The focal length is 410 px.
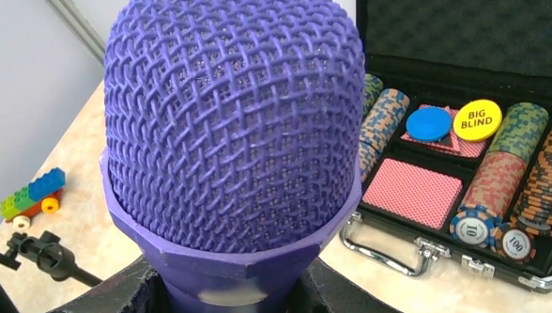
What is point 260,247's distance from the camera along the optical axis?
60 millimetres

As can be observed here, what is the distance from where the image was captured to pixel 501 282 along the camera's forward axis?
0.402 meters

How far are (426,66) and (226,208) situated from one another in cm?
54.0

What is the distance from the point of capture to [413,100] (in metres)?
0.536

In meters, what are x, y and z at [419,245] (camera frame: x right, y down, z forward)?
(0.144, 0.091, 0.417)

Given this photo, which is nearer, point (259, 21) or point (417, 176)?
point (259, 21)

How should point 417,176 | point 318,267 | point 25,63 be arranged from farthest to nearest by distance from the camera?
1. point 25,63
2. point 417,176
3. point 318,267

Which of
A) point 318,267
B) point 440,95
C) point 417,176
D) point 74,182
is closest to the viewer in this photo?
point 318,267

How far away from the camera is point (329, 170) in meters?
0.061

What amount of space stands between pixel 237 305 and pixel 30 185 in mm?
735

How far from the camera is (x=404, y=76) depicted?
0.550 m

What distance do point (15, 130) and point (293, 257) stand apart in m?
0.902

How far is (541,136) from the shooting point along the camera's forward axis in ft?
1.459

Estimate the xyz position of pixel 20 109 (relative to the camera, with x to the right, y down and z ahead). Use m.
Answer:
(-0.523, -0.097, 0.793)

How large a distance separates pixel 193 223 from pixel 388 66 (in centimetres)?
55.1

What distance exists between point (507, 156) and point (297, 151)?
0.438m

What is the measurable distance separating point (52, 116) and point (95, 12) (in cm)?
24.1

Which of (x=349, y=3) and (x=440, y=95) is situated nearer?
(x=440, y=95)

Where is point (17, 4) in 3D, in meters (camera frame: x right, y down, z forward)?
(-0.511, -0.301, 0.775)

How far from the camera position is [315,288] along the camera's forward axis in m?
0.091

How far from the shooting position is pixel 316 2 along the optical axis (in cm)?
6.0

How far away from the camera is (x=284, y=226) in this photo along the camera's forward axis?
0.200ft

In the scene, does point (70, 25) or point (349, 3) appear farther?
point (70, 25)
